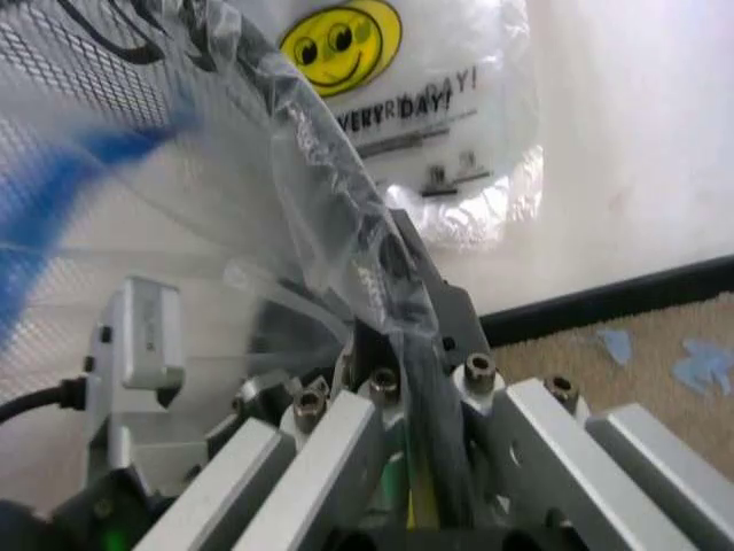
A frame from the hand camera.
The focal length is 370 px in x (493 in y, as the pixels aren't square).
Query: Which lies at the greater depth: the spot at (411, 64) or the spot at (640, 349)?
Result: spot at (640, 349)
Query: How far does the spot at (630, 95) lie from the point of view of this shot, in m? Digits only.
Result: 0.424
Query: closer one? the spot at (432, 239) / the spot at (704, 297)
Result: spot at (432, 239)
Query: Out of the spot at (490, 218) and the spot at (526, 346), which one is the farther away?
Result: spot at (526, 346)
